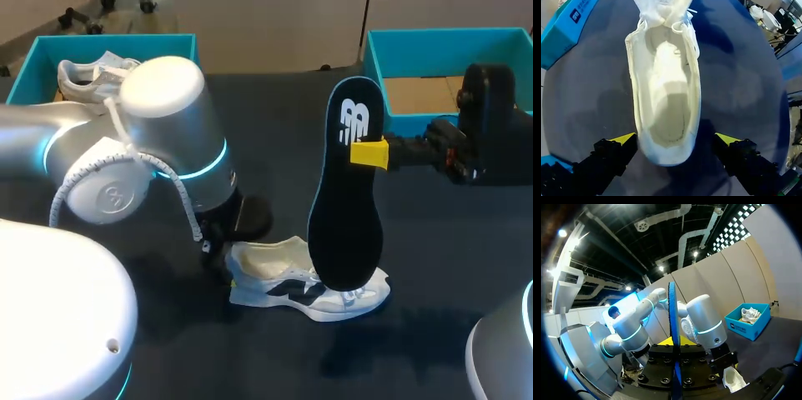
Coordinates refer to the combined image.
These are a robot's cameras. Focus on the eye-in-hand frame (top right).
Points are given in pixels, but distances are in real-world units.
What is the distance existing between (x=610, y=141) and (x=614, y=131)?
14.0 cm

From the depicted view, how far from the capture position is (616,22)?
23.3cm

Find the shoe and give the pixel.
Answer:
(664, 71)

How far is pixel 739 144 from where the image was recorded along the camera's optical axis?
6.5 cm

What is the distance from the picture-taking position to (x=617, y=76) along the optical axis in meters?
0.21

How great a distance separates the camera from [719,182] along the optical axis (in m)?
0.17

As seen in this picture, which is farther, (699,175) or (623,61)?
(623,61)

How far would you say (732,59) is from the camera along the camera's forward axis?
20.1 cm

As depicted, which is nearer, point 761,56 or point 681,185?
point 681,185

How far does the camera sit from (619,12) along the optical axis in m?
0.24

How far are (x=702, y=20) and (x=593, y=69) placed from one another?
308mm

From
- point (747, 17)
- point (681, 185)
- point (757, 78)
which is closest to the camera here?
point (681, 185)

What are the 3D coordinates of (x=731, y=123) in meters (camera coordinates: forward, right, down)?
(0.184, 0.118, 0.051)

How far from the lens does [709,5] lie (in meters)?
0.23

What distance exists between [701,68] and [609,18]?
0.34m

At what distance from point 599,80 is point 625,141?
0.632 feet

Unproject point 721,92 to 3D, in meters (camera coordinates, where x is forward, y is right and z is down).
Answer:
(0.193, 0.096, -0.011)

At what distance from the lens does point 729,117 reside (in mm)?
186
